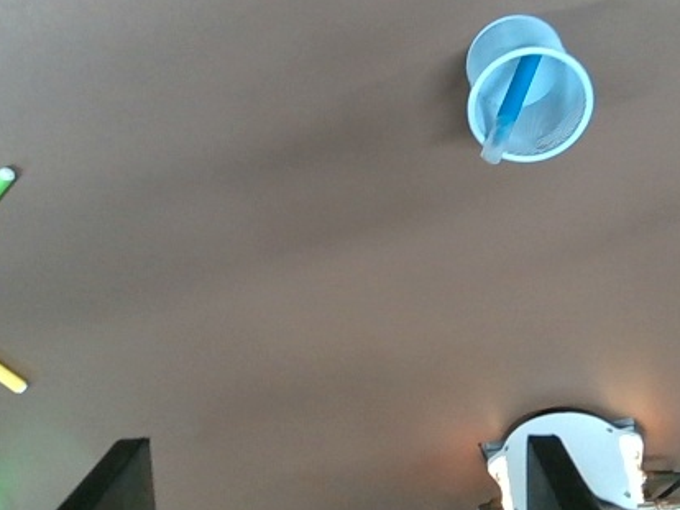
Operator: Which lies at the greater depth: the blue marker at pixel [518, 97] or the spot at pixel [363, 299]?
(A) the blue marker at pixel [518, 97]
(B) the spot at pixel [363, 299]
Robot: (B)
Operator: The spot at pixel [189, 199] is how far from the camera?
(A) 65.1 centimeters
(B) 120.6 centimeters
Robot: (A)
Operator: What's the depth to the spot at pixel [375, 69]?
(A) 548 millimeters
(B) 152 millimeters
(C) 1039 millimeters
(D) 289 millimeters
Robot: (A)
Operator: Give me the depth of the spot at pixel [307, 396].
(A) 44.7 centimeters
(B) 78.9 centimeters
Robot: (B)
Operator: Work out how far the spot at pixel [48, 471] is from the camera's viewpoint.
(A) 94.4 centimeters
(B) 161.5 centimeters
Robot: (A)
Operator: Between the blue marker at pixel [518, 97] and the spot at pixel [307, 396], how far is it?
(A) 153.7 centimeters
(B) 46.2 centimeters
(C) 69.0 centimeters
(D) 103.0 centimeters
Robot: (B)
